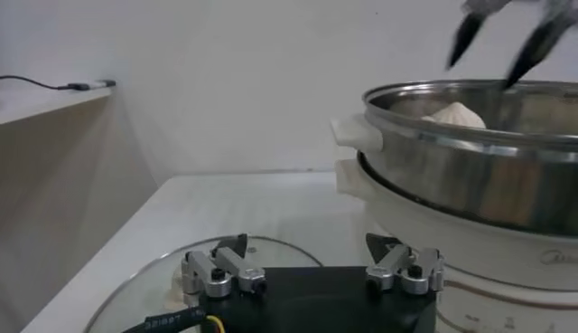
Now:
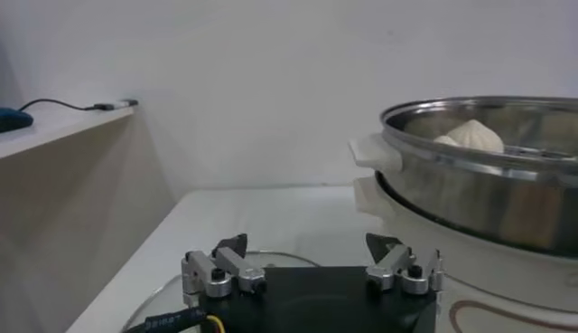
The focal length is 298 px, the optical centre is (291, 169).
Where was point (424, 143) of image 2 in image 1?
[406, 120]
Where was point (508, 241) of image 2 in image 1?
[486, 219]
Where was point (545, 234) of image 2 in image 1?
[522, 212]
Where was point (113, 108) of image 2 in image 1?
[88, 88]
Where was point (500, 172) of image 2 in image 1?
[482, 148]
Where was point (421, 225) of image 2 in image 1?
[402, 206]
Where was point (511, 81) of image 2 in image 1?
[495, 67]
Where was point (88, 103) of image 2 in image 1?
[61, 82]
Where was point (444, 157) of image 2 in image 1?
[427, 135]
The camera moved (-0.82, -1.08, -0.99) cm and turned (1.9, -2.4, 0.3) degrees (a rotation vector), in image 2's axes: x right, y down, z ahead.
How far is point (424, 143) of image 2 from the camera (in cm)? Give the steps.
In image 1: (406, 120)
Lens distortion: small
Without the rotation = (406, 120) rotated by (-1.9, 2.4, -0.3) degrees = (420, 129)
Shift in y = 129 - 143 = -14 px
Pixels from centre = 129 - 169 = -40 px
Depth = (focal length · move down - pixels from centre · move ahead) / shift = (298 · (-1.08) - (-40) · (-0.99)) / (-14) = (-321.84 - 39.6) / (-14) = -361.44 / (-14) = 25.8 cm
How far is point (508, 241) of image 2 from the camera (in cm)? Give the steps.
In image 1: (486, 219)
Lens distortion: small
Without the rotation = (486, 219) rotated by (-1.9, 2.4, -0.3) degrees = (506, 230)
Shift in y = 230 - 241 = -11 px
Pixels from centre = 230 - 169 = 61 px
Depth = (focal length · move down - pixels from centre · move ahead) / shift = (298 · (-1.08) - 61 · (-0.99)) / (-11) = (-321.84 - (-60.39)) / (-11) = -261.45 / (-11) = 23.8 cm
